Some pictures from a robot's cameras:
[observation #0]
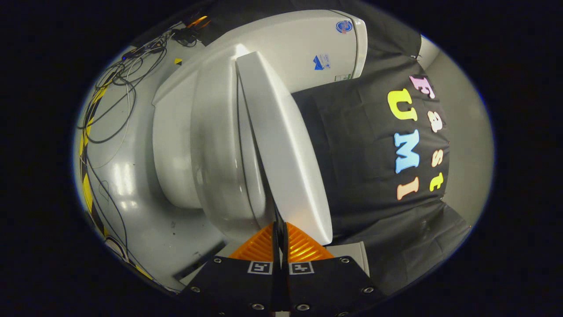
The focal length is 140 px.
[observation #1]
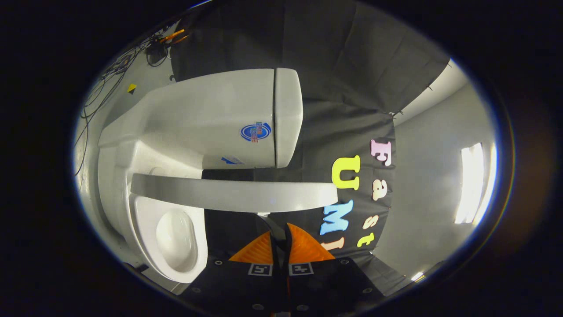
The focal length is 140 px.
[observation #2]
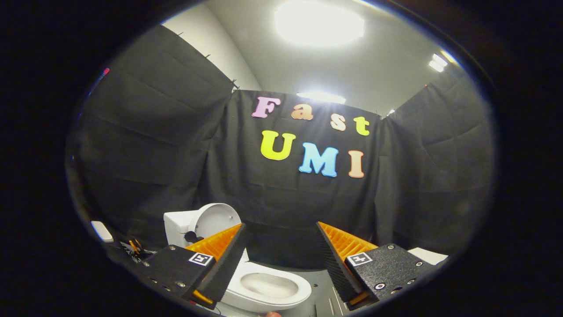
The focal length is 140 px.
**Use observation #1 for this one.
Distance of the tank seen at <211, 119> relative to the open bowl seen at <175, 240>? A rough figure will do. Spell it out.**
four hundred twenty-nine millimetres

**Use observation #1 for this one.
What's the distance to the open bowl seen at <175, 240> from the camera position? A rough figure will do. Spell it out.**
two hundred eighty-one millimetres

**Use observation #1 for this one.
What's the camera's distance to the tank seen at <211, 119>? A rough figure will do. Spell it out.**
one hundred fifty-six millimetres

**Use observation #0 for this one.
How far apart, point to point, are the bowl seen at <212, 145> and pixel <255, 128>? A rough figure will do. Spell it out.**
fifty-three millimetres

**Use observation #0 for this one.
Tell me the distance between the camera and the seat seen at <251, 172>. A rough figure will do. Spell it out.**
one hundred forty-five millimetres

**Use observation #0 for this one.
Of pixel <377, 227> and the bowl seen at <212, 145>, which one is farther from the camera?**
pixel <377, 227>

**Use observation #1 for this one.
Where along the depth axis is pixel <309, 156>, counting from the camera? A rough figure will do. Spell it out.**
one thousand fifteen millimetres

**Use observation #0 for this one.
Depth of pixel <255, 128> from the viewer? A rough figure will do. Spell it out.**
one hundred forty-three millimetres

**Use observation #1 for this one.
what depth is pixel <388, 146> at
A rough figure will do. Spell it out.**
one thousand one hundred nineteen millimetres

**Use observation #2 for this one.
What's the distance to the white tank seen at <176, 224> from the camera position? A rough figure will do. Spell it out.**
three hundred thirty-five millimetres

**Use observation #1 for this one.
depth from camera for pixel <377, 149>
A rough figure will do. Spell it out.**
one thousand one hundred one millimetres

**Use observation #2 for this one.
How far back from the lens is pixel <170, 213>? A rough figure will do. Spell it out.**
three hundred ninety millimetres

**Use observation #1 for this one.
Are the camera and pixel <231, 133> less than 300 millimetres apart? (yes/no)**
yes

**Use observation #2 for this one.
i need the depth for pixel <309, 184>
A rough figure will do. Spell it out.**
one thousand one hundred sixty-five millimetres

